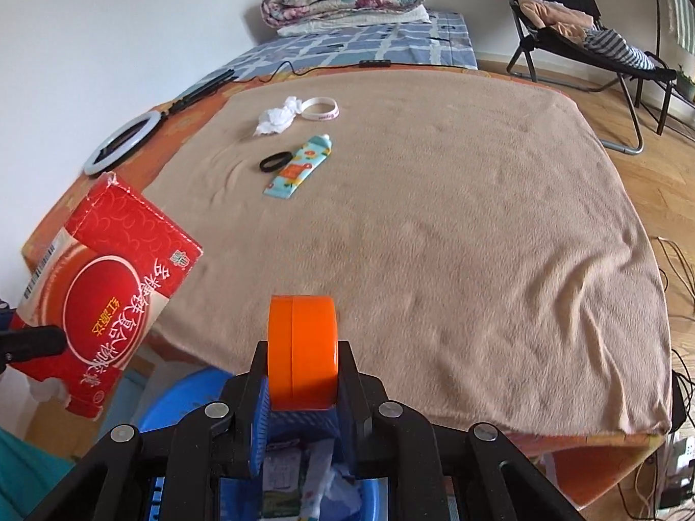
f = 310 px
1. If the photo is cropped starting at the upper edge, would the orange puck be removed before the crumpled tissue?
no
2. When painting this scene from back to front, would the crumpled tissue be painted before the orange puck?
yes
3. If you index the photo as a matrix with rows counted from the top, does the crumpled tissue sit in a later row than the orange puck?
no
